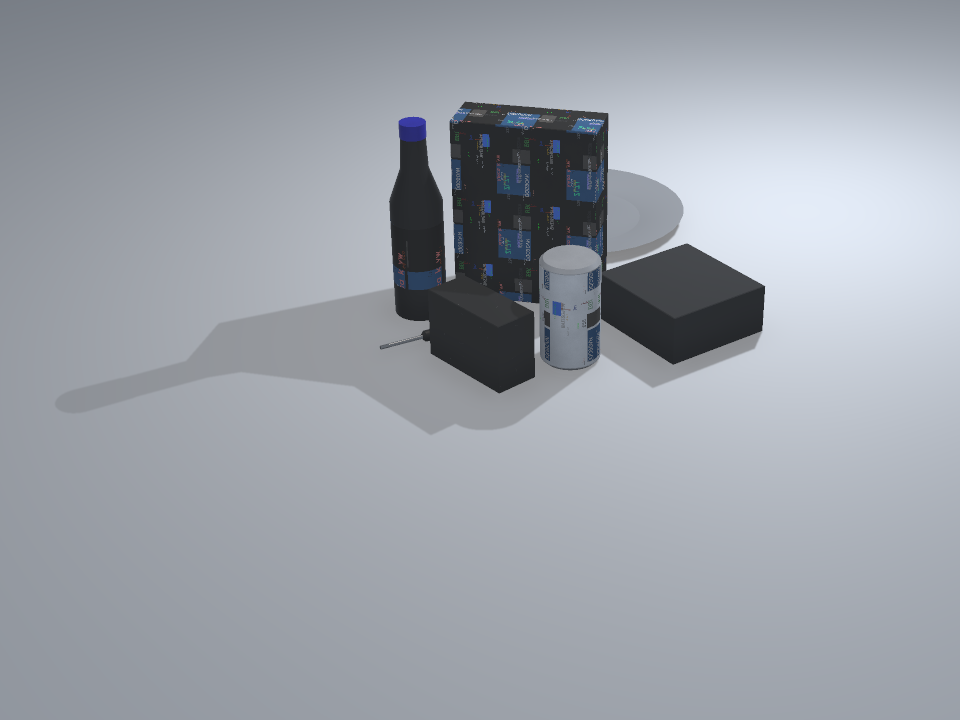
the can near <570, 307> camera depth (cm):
178
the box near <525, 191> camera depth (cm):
189
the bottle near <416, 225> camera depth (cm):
187
